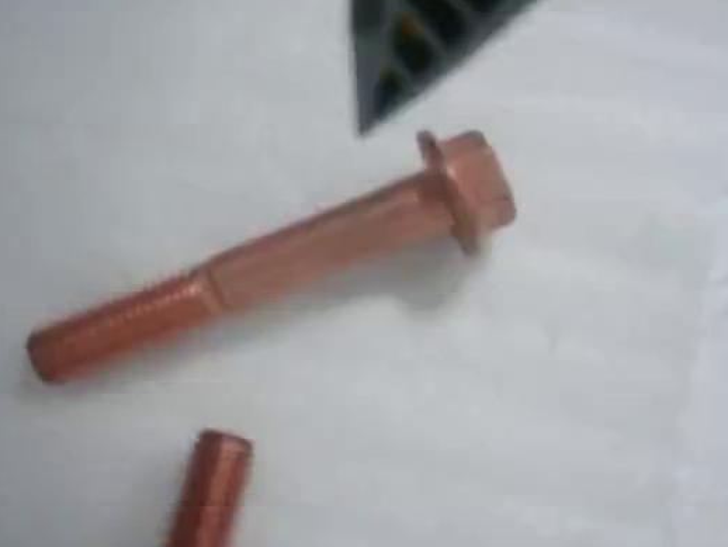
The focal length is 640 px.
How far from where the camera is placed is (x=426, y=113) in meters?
0.196

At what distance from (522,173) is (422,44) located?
0.122 meters

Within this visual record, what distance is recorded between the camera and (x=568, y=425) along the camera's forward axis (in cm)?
21.9

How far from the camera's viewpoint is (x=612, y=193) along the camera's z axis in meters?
0.203

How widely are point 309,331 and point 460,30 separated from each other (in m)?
0.140

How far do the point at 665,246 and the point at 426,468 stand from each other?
4.12 inches

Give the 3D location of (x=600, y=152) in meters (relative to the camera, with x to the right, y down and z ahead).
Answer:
(0.072, -0.037, 0.200)

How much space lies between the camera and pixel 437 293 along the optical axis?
0.207m

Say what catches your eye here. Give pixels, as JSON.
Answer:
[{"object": "bolt", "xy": [266, 259]}]

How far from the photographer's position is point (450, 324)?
0.210 m

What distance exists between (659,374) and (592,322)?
0.093 feet

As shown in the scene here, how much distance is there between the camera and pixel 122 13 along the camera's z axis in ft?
0.607

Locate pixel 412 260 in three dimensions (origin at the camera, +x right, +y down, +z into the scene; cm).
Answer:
(1.5, -0.4, 20.4)

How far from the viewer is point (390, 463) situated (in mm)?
220

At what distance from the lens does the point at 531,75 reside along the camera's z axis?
0.639 feet
